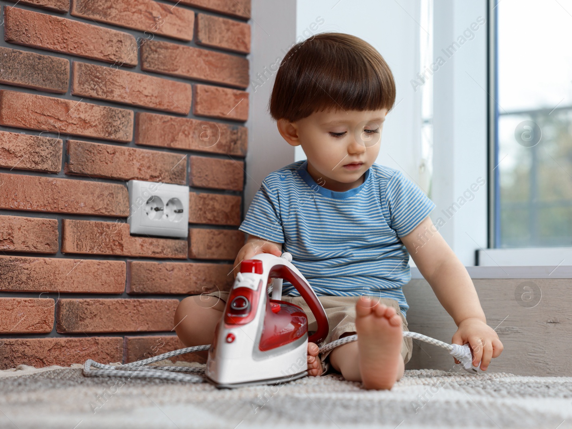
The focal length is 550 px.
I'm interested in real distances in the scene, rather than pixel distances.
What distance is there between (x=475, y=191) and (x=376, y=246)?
1.34ft

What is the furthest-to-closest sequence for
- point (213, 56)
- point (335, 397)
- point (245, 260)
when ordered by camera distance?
point (213, 56) → point (245, 260) → point (335, 397)

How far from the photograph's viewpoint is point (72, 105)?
1150mm

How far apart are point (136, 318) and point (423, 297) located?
64 cm

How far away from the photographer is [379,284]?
111 cm

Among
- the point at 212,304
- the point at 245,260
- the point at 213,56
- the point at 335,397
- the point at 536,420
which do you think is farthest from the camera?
the point at 213,56

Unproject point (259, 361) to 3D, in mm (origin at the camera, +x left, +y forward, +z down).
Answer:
(38, 764, 205)

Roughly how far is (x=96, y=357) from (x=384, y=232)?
65cm

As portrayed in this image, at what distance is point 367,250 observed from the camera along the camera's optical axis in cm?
112

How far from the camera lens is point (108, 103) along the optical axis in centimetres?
120

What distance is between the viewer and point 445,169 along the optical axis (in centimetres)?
138

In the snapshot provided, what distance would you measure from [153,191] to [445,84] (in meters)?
0.77

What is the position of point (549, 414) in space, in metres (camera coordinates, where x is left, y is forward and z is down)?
(-0.28, 0.58, 0.21)

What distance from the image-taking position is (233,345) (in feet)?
2.45

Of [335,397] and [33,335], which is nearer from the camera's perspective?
[335,397]

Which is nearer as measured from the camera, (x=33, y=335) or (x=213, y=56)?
(x=33, y=335)

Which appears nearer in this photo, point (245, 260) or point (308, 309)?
point (245, 260)

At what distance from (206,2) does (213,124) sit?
0.29 meters

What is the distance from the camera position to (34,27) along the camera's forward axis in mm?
1113

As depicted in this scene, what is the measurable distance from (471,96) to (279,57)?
0.50m

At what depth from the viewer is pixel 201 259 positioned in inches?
51.3

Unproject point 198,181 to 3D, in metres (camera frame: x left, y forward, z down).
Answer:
(0.21, 1.30, -0.08)

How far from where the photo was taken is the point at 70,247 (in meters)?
1.13
